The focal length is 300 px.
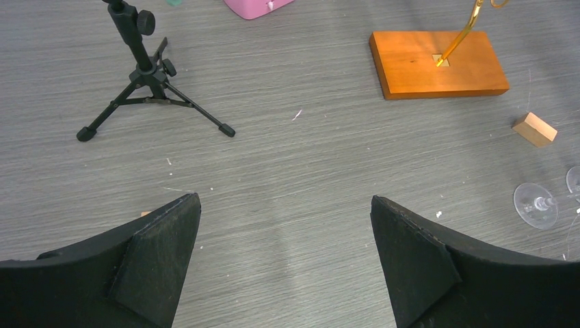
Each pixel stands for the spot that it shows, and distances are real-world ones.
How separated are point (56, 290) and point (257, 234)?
0.312 meters

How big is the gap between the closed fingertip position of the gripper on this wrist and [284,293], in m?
0.235

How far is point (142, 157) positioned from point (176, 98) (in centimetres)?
9.6

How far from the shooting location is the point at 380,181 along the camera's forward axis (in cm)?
41.0

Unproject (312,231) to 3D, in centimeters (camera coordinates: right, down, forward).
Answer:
(2.8, 8.5, 37.4)

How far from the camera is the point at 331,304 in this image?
13.63 inches

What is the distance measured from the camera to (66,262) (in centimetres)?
6.3

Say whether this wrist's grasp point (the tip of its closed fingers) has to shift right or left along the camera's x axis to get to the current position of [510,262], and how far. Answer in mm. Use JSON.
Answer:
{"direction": "right", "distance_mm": 50}

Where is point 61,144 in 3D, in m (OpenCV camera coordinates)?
(-0.290, -0.026, 0.372)

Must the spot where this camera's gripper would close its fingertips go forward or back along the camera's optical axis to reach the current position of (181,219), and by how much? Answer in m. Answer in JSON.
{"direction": "back", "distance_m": 0.025}

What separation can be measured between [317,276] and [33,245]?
0.325 m

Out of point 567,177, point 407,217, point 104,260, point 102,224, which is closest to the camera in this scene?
point 104,260

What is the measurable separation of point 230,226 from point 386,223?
0.879 ft

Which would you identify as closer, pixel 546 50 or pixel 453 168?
pixel 453 168

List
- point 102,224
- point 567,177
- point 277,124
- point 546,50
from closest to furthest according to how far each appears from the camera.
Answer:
point 102,224
point 277,124
point 567,177
point 546,50

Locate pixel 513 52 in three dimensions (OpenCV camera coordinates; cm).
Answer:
(41.0, -20.7, 53.6)

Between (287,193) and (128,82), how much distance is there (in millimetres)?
274

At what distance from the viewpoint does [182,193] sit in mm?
370

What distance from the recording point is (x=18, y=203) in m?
0.341

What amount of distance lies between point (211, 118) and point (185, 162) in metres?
0.067

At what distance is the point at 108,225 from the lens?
1.135 feet

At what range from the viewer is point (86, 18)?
44.3cm

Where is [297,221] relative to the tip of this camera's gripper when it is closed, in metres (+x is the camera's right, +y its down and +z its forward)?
(0.013, 0.053, 0.227)

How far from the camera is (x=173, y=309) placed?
0.116 m

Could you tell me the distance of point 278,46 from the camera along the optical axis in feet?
1.543

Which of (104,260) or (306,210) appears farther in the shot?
(306,210)

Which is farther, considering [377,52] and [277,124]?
[377,52]
